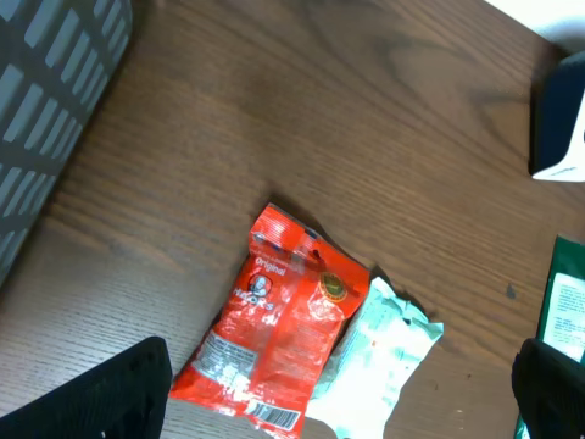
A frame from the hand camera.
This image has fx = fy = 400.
Query: Would the gripper have to move left or right to meet the packet located at column 248, row 377?
Result: left
Query: How far forward along the tool axis does the packet located at column 248, row 377 sit relative to the gripper's fingertips? Report lengths in centimetres. Just the number.
Result: 14.3
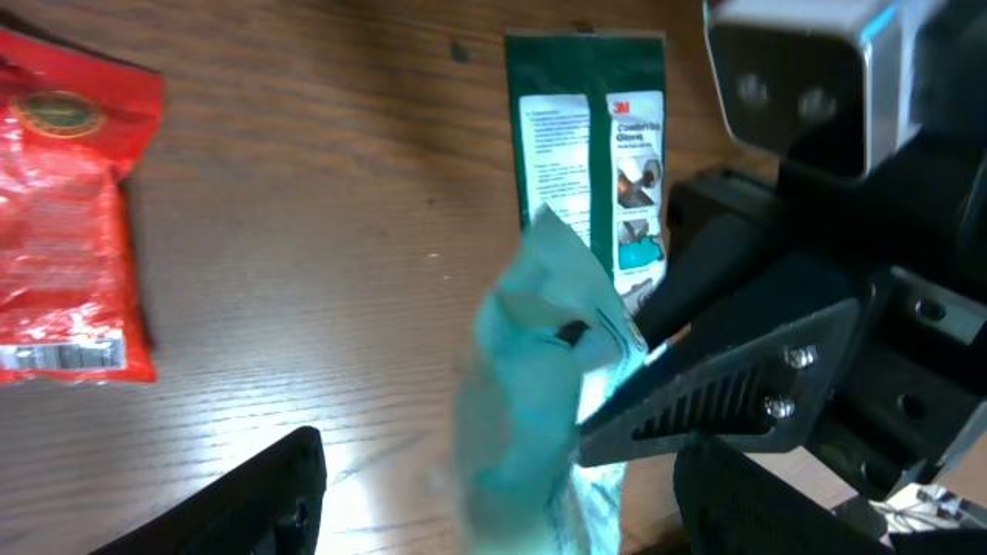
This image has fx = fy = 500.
Query: Would the gripper have to move left or right to meet the packet located at column 80, row 100?
Result: left
Query: How far forward along the tool axis does the packet located at column 80, row 100 sit relative to the gripper's fingertips? Report lengths in centimetres. Just the number.
Result: 16.0
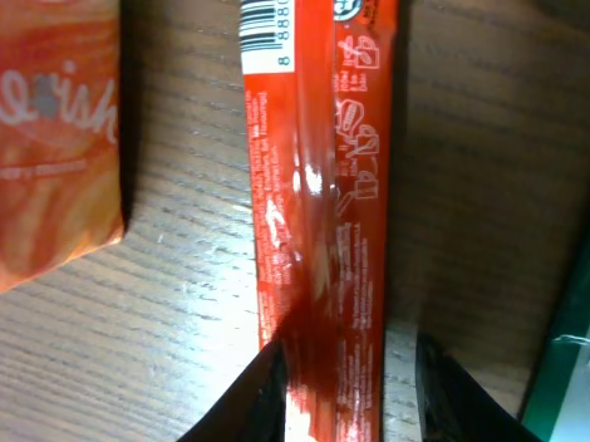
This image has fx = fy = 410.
Query: Would the gripper have to move left or right to meet the barcode?
Result: left
Query: How far forward along the tool axis does the barcode sit relative to the gripper's fingertips? Report lengths in centimetres. Just the number.
Result: 1.5
